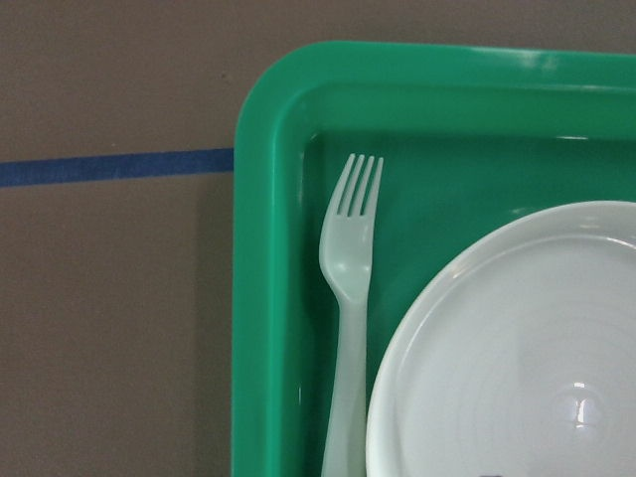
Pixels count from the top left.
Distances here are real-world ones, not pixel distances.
The vector from point (481, 106) to point (141, 38) has a length of 137 mm.
The estimated depth of point (415, 397) from the camera is 190 mm.
The estimated depth of point (397, 427) from the camera is 187 mm.
